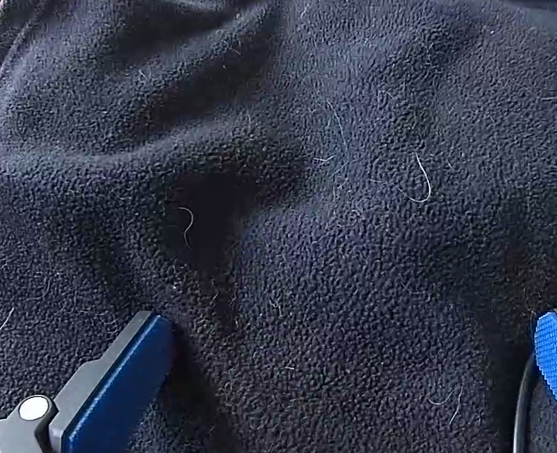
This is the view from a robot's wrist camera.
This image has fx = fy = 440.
**Can you tell how far the spot at pixel (185, 280) is from the camera?
A) 351 mm
B) 116 mm
C) 612 mm
D) 202 mm**
B) 116 mm

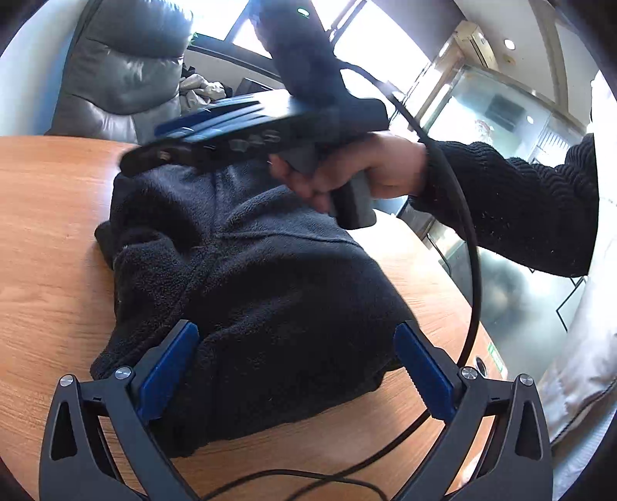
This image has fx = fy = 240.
**Can you tell how far the spot at pixel (418, 111) is from the camera?
A) 4595 mm
B) 2854 mm
C) 1773 mm
D) 1102 mm**
C) 1773 mm

